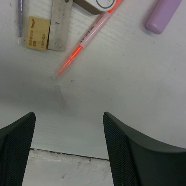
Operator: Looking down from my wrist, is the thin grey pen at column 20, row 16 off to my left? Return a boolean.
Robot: true
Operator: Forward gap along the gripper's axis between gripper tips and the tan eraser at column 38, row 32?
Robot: about 82 millimetres
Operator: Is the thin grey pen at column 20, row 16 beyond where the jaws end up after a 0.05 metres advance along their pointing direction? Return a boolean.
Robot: true
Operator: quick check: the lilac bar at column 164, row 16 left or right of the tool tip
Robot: right
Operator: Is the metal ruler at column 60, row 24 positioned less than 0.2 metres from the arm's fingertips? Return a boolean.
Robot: true
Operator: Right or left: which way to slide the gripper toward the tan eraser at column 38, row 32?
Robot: left
